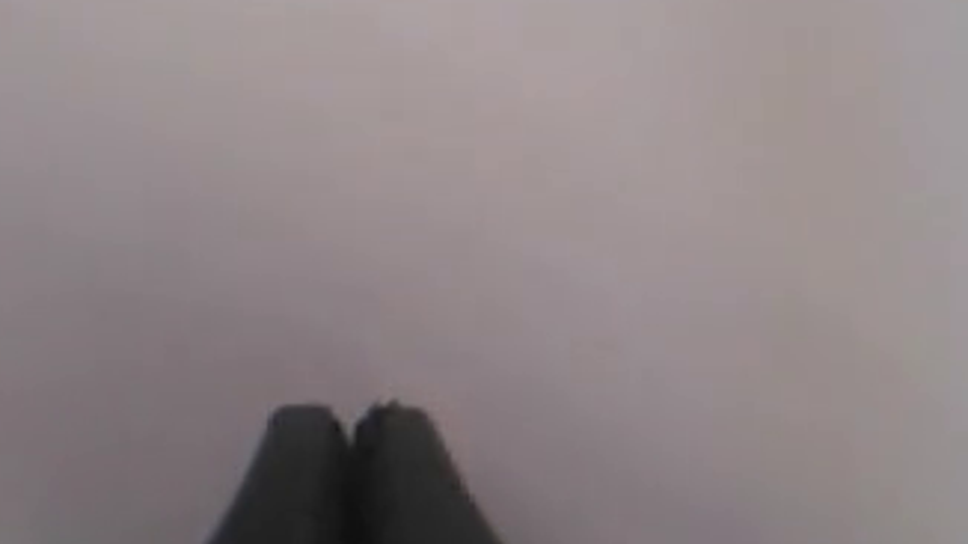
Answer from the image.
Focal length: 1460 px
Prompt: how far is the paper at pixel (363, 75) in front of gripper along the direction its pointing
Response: 4.6 cm

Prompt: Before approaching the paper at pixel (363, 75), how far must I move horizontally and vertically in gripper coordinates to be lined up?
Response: right 0.2 cm, up 2.3 cm

